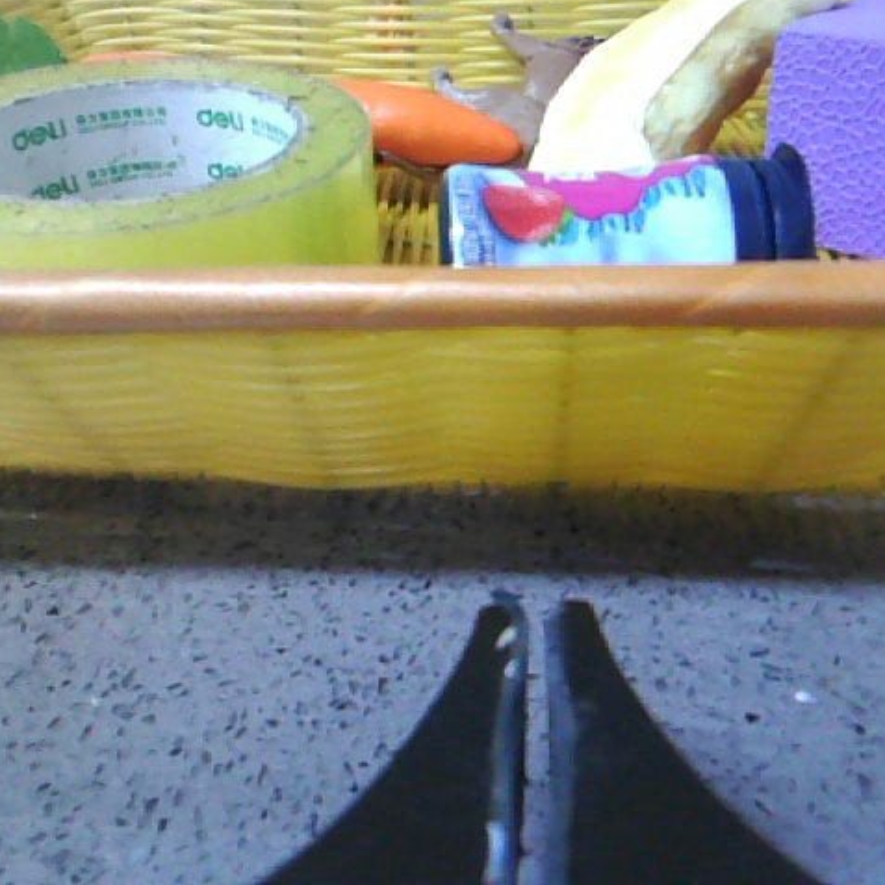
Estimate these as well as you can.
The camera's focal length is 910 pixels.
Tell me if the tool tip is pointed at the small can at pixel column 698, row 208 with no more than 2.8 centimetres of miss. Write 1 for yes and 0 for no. 0
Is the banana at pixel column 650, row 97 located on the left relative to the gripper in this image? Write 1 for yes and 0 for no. 0
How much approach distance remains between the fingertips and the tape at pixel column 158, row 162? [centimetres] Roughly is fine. About 17 centimetres along the axis.
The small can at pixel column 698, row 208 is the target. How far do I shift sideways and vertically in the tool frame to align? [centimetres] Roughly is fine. You'd move 4 centimetres right and 5 centimetres up.
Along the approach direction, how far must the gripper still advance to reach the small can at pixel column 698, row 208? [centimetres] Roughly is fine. 10 centimetres more.
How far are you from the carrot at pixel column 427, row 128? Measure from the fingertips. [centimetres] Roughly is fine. I estimate 21 centimetres.
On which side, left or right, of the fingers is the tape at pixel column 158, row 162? The answer is left.
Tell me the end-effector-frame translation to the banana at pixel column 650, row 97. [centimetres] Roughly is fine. Shift 4 centimetres right, 7 centimetres up and 19 centimetres forward.
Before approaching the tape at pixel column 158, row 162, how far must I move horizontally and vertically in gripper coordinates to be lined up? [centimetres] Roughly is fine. The sideways and vertical offset from the gripper's axis to the tape at pixel column 158, row 162 is 10 centimetres left and 5 centimetres up.
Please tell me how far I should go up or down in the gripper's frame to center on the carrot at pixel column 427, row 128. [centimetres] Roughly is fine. Move 6 centimetres up.
